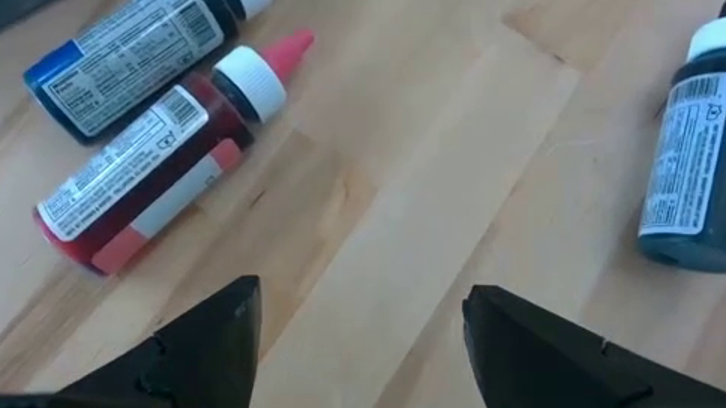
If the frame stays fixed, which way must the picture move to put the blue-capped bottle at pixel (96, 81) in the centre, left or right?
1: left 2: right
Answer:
2: right
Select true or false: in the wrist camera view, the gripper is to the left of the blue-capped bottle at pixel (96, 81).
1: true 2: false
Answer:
2: false
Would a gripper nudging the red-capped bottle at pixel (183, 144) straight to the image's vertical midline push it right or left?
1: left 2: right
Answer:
2: right
